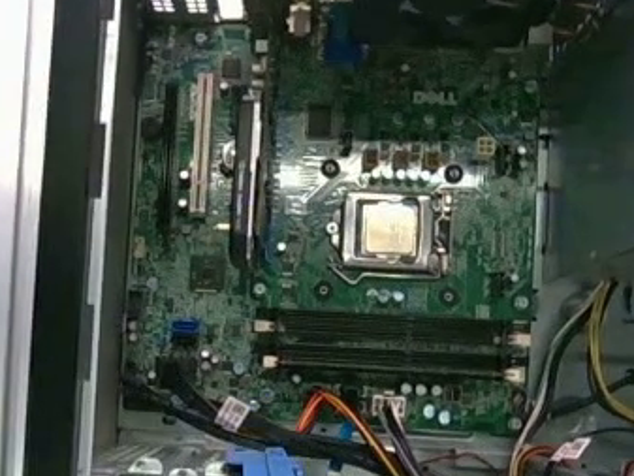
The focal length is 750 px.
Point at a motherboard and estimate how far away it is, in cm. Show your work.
Position in the image: (333, 232)
Endpoints: (135, 205), (533, 232)
Size in the image = sqrt((533 - 135)^2 + (232 - 205)^2) = 399 px
True size ≈ 24.5 cm
Distance from the camera = focal length * true size / size in the image = 750 * 24.5 / 399 = 46.1 cm
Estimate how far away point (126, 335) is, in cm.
46.1
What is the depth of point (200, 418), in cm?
40.0
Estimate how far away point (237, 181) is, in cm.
39.3
